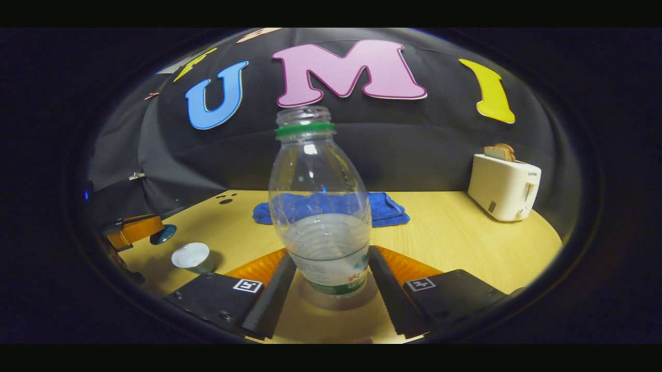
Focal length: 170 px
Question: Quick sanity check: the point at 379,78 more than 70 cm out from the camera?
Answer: No

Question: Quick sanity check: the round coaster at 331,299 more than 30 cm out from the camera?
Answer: No

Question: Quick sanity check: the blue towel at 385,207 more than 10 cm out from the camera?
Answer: Yes

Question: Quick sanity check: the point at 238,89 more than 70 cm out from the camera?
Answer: No

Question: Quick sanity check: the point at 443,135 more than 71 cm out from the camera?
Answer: No

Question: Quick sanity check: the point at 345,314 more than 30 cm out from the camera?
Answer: No

